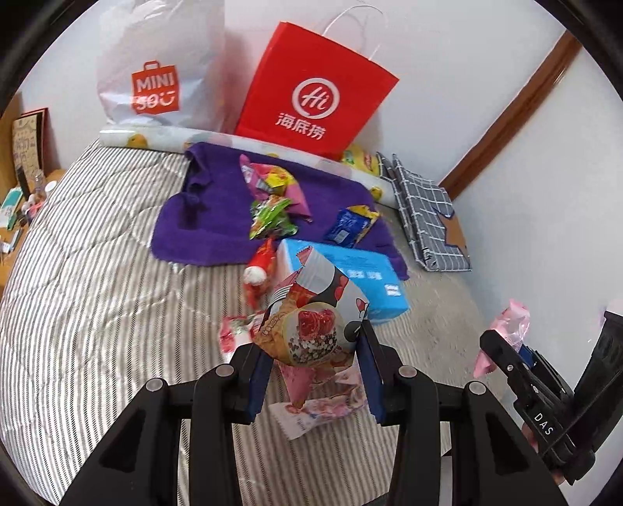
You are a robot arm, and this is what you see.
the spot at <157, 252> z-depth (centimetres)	22.1
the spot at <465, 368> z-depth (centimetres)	35.8
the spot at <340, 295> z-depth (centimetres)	11.4
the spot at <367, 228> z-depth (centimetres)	38.3
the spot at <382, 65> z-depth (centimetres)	38.9
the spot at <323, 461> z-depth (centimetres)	17.8
